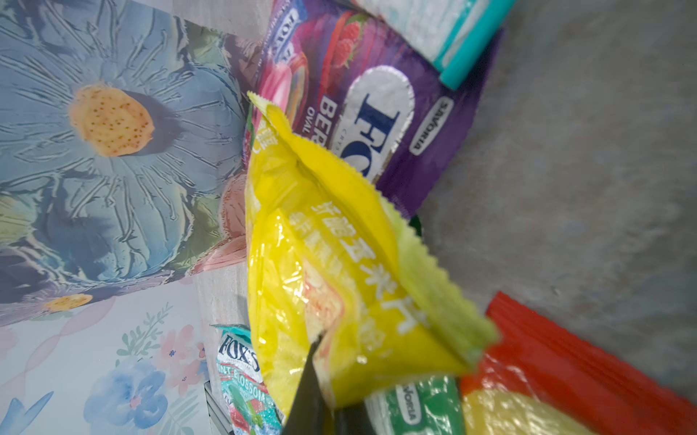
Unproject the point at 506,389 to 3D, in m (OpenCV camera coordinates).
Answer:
(0.065, 0.059, 0.090)

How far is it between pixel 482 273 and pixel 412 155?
0.184 feet

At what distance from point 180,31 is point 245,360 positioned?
28.3 centimetres

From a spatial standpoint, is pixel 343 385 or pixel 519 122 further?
pixel 519 122

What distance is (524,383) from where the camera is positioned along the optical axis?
86 mm

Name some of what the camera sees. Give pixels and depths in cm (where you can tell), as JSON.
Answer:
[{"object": "red packet", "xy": [546, 339], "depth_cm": 8.6}, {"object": "glossy yellow packet", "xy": [320, 264]}]

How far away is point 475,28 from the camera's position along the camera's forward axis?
7.7 cm

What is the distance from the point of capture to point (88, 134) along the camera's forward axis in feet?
0.443

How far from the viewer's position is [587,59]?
0.075 m

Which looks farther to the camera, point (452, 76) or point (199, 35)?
point (199, 35)

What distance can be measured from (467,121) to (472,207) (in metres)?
0.034

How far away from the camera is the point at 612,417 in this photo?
7.3cm

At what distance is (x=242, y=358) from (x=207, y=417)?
51.8 cm

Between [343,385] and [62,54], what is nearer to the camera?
[343,385]

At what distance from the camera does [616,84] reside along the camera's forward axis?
2.83 inches

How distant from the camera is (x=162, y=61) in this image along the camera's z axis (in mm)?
157

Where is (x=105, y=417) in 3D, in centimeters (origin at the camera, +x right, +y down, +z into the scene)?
(-45.6, 38.3, 49.7)

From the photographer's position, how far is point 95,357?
500 mm
